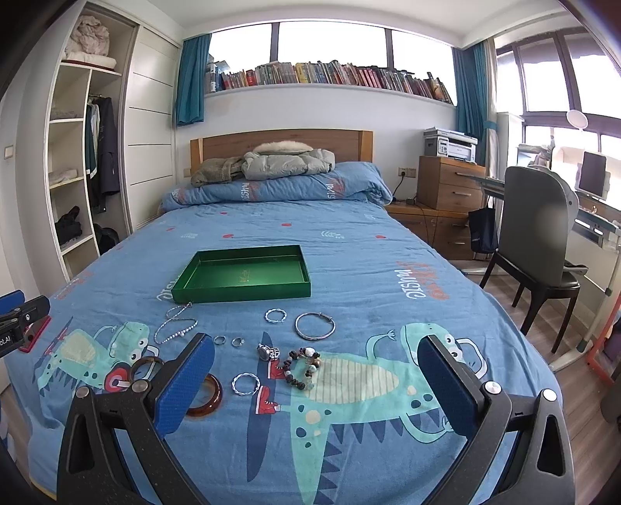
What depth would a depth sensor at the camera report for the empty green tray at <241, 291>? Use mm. 463 millimeters
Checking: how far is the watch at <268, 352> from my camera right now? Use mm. 338 millimeters
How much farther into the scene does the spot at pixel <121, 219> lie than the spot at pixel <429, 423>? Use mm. 1073 millimeters
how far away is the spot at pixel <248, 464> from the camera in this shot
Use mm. 196 millimeters
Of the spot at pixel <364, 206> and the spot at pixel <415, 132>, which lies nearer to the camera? the spot at pixel <364, 206>
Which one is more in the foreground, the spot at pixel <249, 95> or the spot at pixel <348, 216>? the spot at pixel <348, 216>
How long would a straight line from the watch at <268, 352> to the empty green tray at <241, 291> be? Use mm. 166 millimeters
